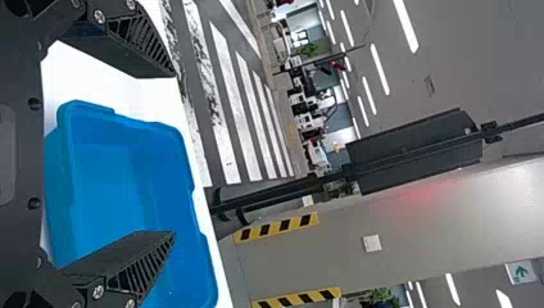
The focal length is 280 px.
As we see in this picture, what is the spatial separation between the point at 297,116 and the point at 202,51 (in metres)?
4.768

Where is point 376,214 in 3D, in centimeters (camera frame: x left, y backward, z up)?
(-81.9, -227.5, -51.0)

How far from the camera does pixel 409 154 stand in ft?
5.139

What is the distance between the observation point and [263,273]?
2.443 meters

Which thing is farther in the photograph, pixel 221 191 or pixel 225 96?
pixel 225 96

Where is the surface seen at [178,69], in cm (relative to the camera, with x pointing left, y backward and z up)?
(86.8, -247.8, 73.9)

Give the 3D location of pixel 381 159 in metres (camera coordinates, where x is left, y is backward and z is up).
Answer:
(-0.605, -1.599, -0.041)

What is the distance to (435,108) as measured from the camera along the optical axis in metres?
4.191

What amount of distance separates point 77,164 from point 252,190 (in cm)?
305.6

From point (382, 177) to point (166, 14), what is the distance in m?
2.358

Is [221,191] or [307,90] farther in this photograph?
[307,90]

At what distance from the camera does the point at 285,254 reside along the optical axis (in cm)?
241.3

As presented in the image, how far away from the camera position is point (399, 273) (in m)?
2.212

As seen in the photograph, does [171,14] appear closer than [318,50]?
Yes

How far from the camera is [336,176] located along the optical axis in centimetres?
164.7

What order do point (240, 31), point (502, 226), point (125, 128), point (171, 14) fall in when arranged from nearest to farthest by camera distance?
point (125, 128) < point (502, 226) < point (171, 14) < point (240, 31)

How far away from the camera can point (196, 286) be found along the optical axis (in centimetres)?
47.9

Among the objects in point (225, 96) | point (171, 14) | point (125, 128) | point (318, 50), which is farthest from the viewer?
point (318, 50)

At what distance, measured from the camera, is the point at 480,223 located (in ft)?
6.924

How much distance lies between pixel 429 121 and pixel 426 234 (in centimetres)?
102.5

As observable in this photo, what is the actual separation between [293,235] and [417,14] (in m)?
3.556

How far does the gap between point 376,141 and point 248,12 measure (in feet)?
21.639

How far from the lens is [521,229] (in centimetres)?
205.3
